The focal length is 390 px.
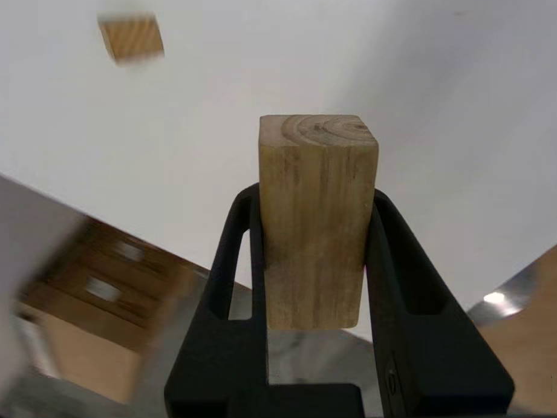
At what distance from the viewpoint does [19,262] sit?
2.386ft

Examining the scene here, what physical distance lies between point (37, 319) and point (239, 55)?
902 mm

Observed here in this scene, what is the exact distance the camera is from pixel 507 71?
233 mm

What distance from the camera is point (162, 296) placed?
101.8 cm

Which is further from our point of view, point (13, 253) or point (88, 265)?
point (88, 265)

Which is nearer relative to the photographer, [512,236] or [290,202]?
[290,202]

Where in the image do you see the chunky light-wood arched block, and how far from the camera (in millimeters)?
(316, 220), 104 millimeters

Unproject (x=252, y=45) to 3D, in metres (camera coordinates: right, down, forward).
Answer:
(-0.017, -0.111, 0.264)

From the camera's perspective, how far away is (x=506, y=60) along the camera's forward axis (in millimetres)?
229

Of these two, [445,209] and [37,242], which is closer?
[445,209]

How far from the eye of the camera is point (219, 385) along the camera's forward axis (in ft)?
0.209

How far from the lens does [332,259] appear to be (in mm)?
110

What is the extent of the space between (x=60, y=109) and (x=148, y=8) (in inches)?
5.40

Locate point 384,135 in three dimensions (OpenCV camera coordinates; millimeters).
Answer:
(76, -53, 280)

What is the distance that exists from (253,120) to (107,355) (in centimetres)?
85.7

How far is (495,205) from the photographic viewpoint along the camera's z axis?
28.9 cm

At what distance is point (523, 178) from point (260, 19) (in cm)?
21.1

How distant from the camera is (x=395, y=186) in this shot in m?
0.303
